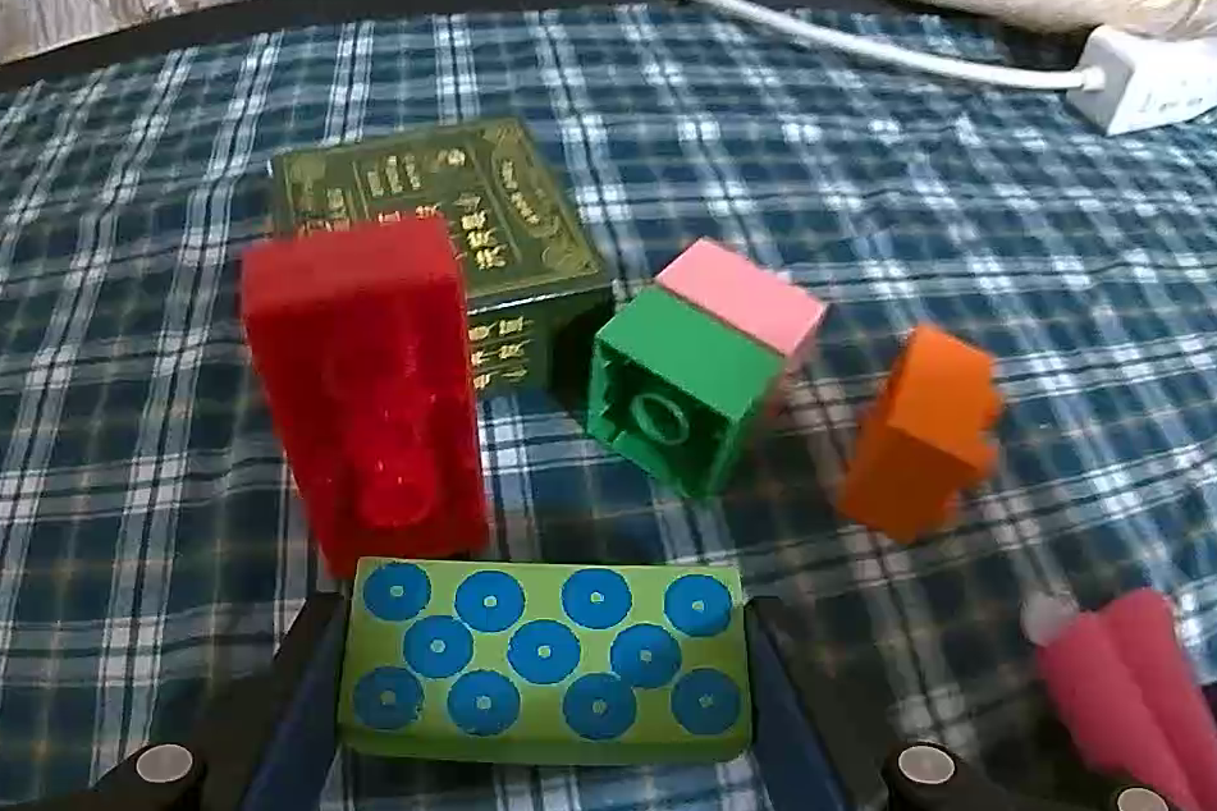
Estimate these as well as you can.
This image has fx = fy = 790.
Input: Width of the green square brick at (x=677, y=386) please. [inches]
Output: 1.3 in
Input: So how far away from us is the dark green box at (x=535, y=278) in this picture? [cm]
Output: 15.7 cm
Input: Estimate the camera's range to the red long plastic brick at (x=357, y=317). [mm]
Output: 106 mm
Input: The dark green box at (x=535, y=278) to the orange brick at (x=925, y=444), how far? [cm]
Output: 8.3 cm
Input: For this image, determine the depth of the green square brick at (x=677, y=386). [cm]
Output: 14.2 cm
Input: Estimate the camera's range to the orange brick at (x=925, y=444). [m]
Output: 0.134 m
